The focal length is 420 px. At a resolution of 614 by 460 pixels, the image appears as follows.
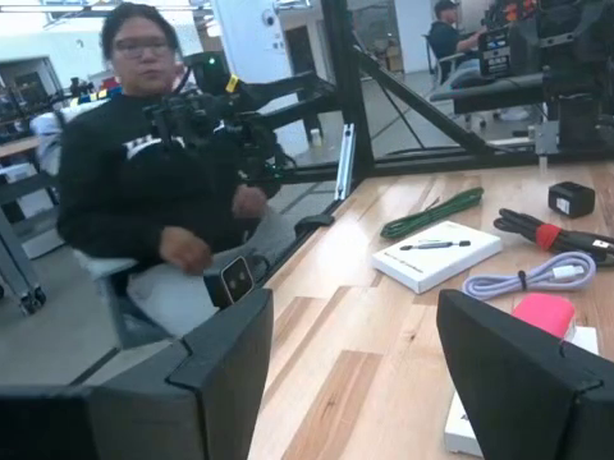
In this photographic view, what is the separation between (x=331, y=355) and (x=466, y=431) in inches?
5.46

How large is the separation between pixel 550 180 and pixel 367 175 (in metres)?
0.315

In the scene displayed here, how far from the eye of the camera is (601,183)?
1.799 ft

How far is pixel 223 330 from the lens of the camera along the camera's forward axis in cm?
7.9

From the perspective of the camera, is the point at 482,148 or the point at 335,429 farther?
the point at 482,148

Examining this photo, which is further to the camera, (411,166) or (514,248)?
(411,166)

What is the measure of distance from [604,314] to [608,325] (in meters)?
0.013

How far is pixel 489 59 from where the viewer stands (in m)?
0.531

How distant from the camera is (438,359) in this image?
1.071ft

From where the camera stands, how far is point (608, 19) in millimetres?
438

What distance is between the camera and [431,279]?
0.412 m

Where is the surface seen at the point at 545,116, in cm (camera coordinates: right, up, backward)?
(37.7, 17.9, -64.3)

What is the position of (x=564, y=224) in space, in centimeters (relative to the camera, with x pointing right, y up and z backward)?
(30.0, 0.7, -47.3)

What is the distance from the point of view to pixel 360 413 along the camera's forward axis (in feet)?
0.973

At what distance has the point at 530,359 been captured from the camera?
0.067 metres

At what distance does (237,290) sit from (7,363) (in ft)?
6.338

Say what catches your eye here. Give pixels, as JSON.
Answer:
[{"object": "person", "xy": [163, 192]}]

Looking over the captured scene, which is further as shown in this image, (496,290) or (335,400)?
(496,290)
